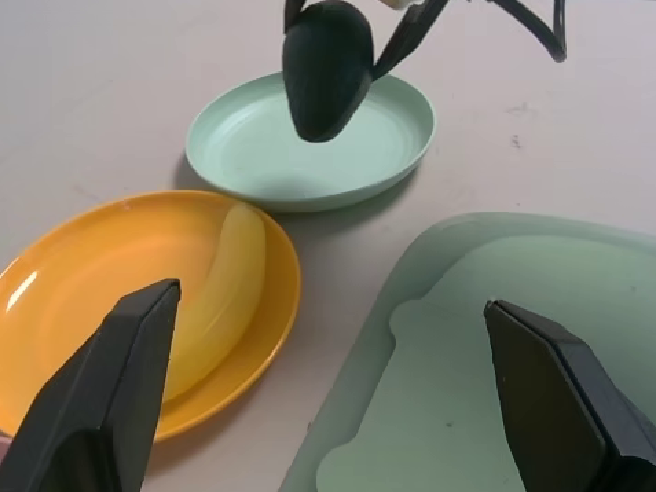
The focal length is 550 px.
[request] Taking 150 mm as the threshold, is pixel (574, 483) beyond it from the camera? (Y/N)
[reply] N
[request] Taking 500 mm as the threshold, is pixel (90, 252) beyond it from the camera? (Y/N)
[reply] N
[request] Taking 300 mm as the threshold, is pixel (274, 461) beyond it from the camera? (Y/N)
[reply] N
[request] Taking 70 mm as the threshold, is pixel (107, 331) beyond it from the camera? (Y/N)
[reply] Y
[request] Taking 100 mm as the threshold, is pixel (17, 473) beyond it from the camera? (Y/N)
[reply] N
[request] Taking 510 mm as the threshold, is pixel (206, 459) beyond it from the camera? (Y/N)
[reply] N
